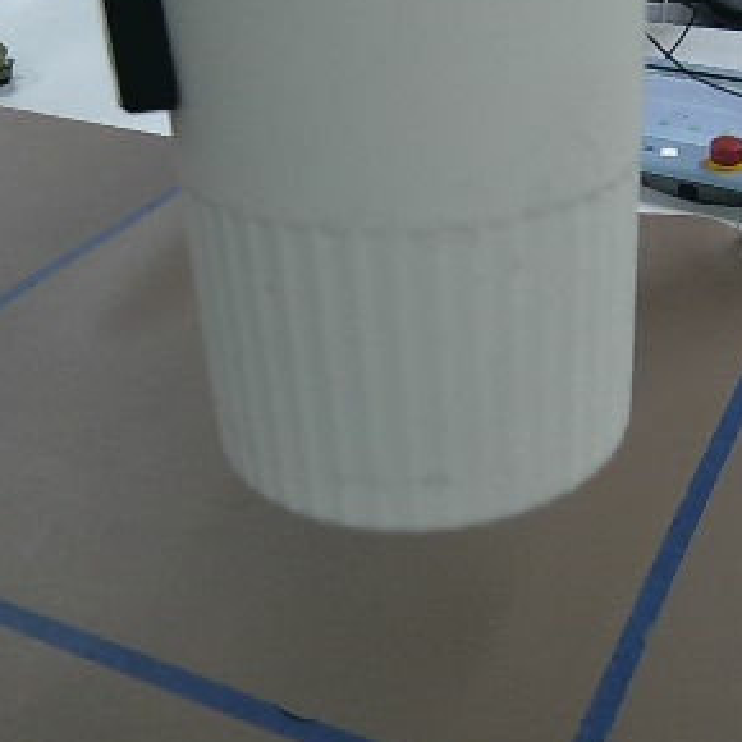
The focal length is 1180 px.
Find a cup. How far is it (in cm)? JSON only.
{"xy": [410, 39], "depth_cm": 19.9}
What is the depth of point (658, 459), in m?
0.51
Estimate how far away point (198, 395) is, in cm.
56.6
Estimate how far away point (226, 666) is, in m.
0.42
